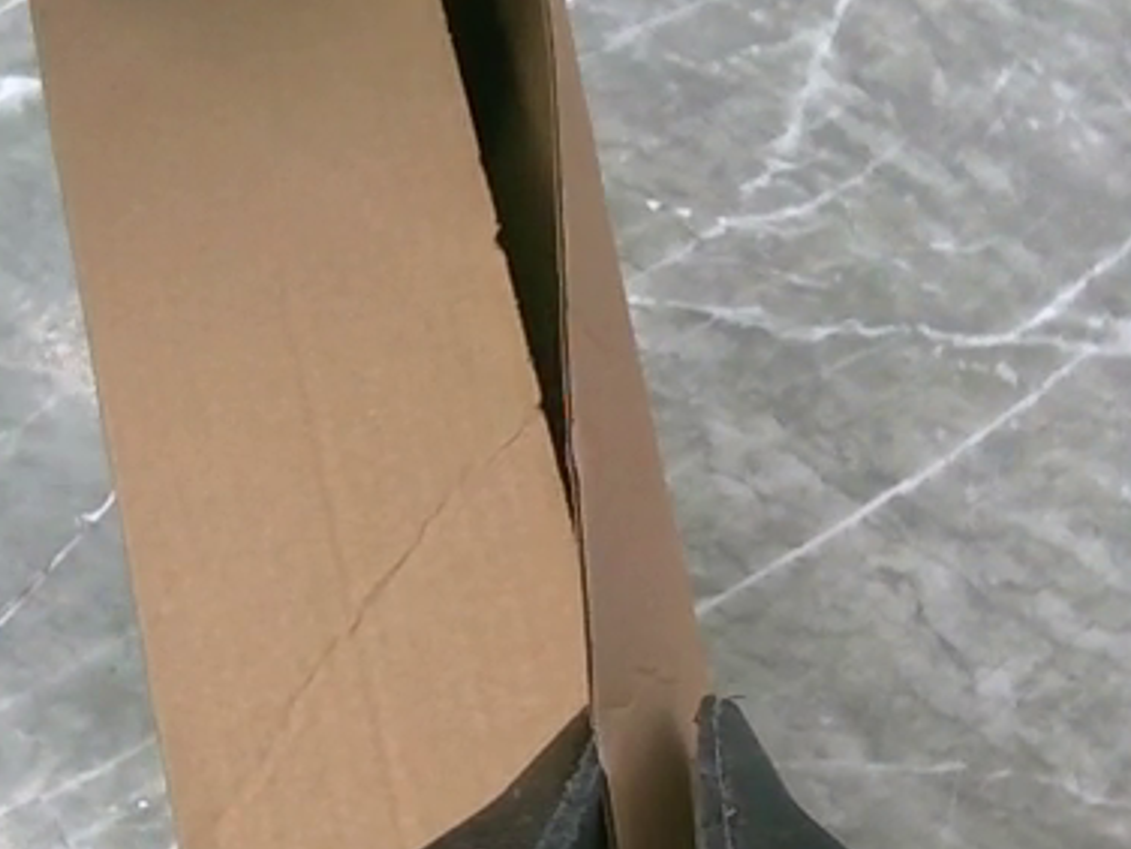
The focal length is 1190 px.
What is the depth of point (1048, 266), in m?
0.415
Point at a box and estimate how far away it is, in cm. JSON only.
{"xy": [407, 555], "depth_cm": 16.2}
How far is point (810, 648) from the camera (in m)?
0.370
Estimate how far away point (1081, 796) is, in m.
0.372
